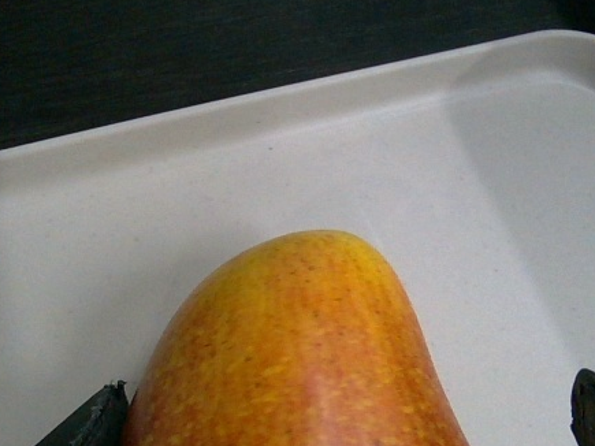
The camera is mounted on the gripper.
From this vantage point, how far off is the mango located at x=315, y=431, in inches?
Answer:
2.8 inches
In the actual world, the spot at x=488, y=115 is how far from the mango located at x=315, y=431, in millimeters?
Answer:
125 millimeters
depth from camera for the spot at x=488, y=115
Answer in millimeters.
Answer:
167 millimeters
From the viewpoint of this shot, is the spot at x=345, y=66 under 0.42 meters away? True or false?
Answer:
True
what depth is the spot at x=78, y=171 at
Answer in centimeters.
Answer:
14.9 centimeters
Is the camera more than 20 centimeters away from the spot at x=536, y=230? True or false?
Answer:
False
